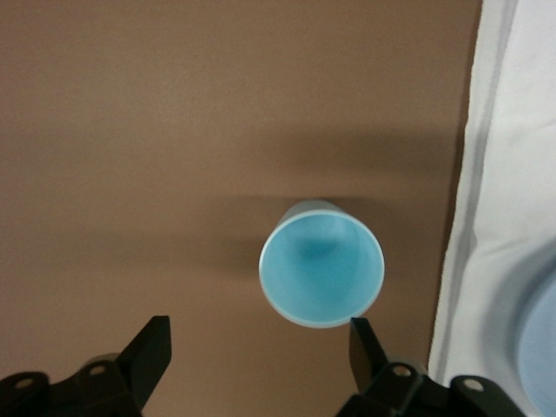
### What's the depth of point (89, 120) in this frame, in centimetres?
~25.6 cm

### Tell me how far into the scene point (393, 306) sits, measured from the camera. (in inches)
~11.4 in

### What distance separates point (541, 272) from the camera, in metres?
~0.281 m

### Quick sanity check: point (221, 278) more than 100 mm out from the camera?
Yes

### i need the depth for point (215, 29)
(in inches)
~9.5 in

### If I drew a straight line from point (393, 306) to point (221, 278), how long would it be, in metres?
~0.149 m

